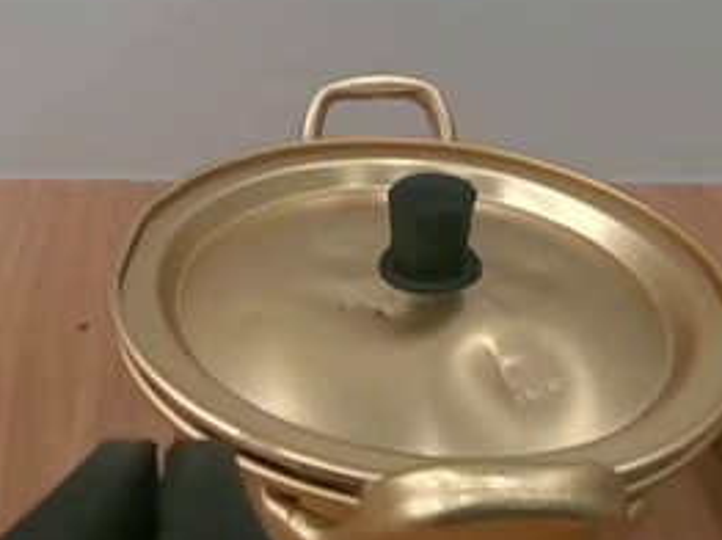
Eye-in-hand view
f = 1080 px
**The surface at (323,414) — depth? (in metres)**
Maybe 0.246 m.

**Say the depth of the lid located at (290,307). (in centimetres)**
Close to 27.8 cm.

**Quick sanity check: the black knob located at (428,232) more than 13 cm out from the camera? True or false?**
True

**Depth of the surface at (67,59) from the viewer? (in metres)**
Depth: 0.449 m.

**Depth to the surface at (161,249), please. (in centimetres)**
29.7 cm, roughly.

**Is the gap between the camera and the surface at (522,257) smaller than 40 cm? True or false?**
True

